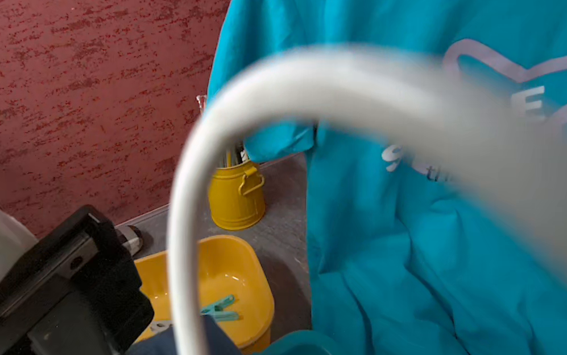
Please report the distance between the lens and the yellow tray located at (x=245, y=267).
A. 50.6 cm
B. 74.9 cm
A.
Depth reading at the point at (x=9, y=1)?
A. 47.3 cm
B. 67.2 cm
A.
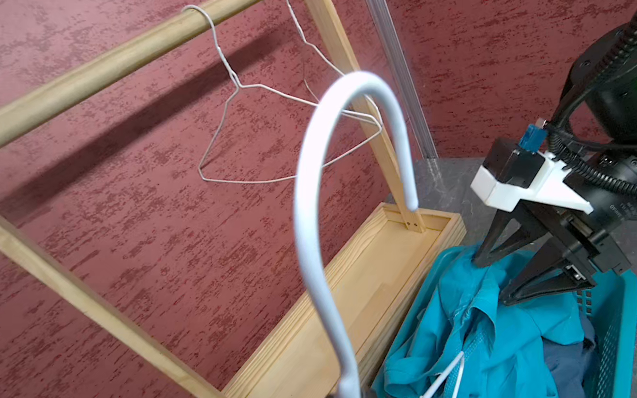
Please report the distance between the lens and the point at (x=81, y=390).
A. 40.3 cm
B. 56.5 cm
B.
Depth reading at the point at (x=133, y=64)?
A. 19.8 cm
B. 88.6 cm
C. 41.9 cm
C.
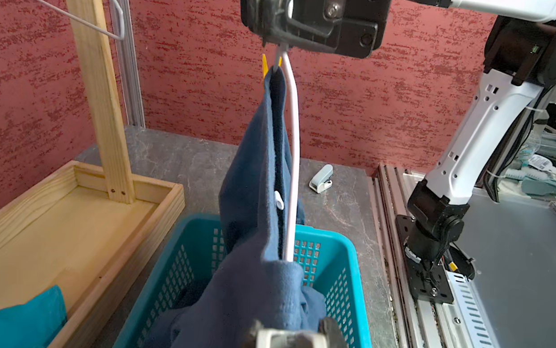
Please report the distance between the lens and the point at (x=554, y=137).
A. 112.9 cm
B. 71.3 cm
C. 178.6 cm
A.
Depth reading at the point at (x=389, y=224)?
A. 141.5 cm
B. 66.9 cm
B.
